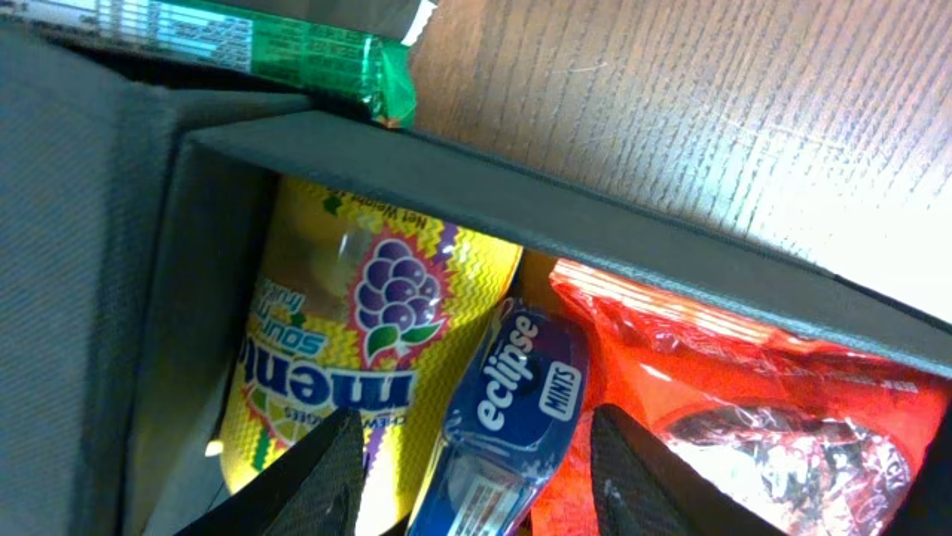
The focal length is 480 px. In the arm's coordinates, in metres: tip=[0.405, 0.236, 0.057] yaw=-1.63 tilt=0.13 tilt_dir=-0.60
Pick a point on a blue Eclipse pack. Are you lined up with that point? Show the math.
Blue Eclipse pack: at (513, 410)
Where the gripper would land: (470, 443)
Gap right in the picture: about 0.007 m
Gap up in the picture: about 0.009 m
Picture right, in the arm's axes = (cos(yaw), sin(yaw)) = (cos(-1.63), sin(-1.63)) = (-0.059, -0.998)
Picture up, in the arm's axes = (-sin(yaw), cos(yaw)) = (0.998, -0.059)
Move = gap right * picture right + gap up * picture up = 0.007 * (-0.059, -0.998) + 0.009 * (0.998, -0.059) = (0.009, -0.008) m
New position = tip + move = (0.405, 0.236) + (0.009, -0.008) = (0.414, 0.228) m
Length of the move = sqrt(0.009^2 + (-0.008)^2) = 0.012 m
Lined up (within 0.02 m)? 0.012 < 0.02, so yes
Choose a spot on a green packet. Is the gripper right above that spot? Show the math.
Green packet: at (345, 64)
Where the gripper would land: (470, 443)
Gap right in the picture: about -0.027 m
Gap up in the picture: about 0.073 m
Picture right, in the arm's axes = (cos(yaw), sin(yaw)) = (cos(-1.63), sin(-1.63)) = (-0.059, -0.998)
Picture up, in the arm's axes = (-sin(yaw), cos(yaw)) = (0.998, -0.059)
Move = gap right * picture right + gap up * picture up = -0.027 * (-0.059, -0.998) + 0.073 * (0.998, -0.059) = (0.074, 0.023) m
New position = tip + move = (0.405, 0.236) + (0.074, 0.023) = (0.479, 0.259) m
Length of the move = sqrt(0.074^2 + 0.023^2) = 0.077 m
Lined up (within 0.02 m)? 0.077 >= 0.02, so no
